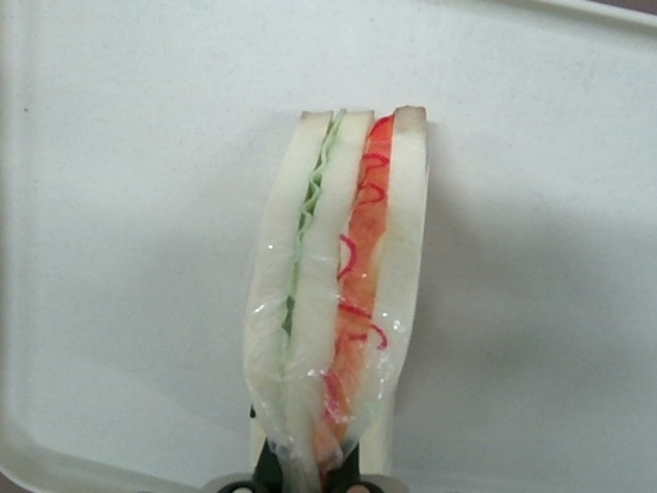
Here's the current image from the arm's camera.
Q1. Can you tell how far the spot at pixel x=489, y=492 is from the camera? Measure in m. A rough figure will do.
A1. 0.24m.

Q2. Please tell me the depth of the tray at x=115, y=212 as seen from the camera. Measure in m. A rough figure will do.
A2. 0.24m.

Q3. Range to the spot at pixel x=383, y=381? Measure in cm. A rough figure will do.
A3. 16cm.

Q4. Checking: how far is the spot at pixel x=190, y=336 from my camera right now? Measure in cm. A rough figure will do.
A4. 25cm.

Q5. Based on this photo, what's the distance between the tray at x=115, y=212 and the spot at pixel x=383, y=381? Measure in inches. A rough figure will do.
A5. 6in.

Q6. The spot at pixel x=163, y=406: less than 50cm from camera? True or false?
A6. True.

